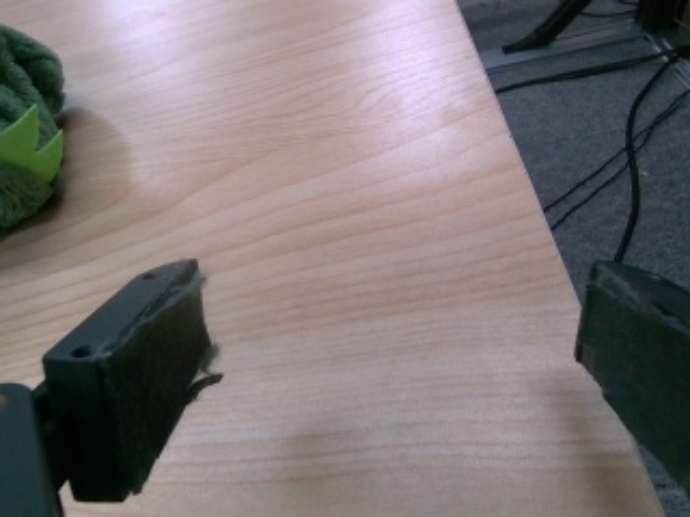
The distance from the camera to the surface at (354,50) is 22.1 cm.
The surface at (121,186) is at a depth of 19.8 cm.
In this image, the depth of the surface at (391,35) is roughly 22.1 cm.
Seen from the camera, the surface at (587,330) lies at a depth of 9.0 cm.
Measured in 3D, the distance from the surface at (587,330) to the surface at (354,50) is 17.8 cm.
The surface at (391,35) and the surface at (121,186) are 14.0 cm apart.
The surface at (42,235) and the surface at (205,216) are 7.3 cm apart.
